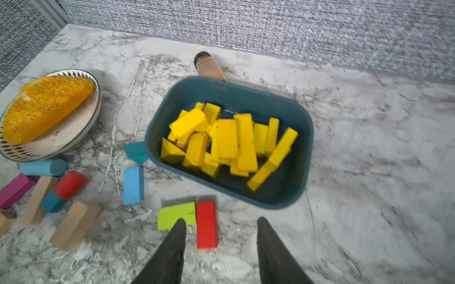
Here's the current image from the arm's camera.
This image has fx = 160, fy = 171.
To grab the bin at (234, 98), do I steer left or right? right
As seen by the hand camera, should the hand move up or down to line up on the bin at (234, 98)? up
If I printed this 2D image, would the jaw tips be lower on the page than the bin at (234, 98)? yes
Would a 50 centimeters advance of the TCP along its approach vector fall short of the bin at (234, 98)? no
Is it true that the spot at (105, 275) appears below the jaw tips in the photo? yes
